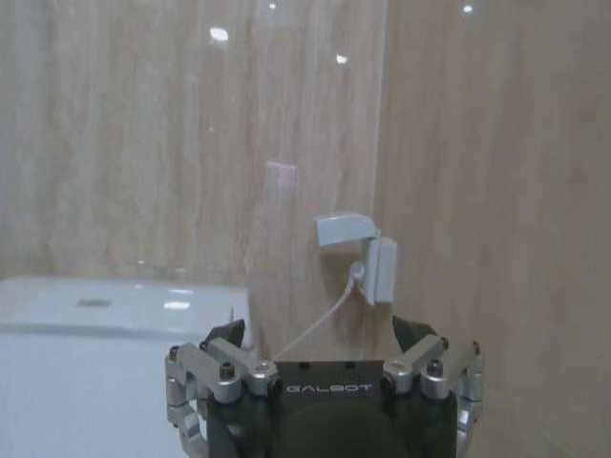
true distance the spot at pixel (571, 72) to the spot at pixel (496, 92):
92 mm.
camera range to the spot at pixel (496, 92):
358 mm.
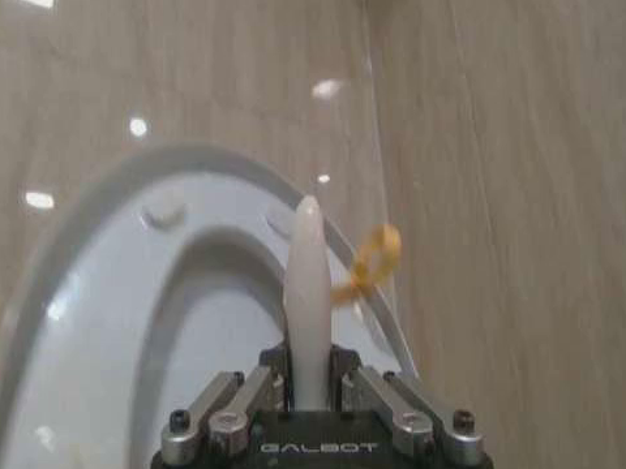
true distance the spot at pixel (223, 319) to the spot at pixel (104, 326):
126 mm.
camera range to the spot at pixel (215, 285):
443 mm.
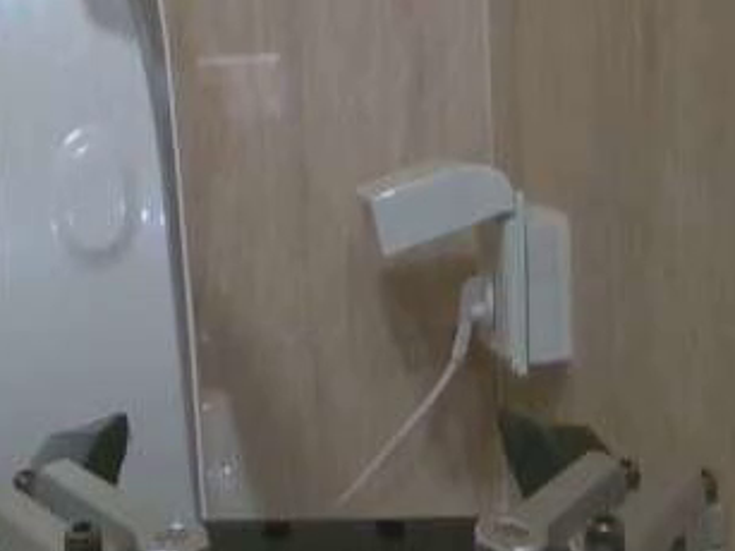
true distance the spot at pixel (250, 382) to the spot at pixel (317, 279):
96 mm.
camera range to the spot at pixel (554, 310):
634 mm.
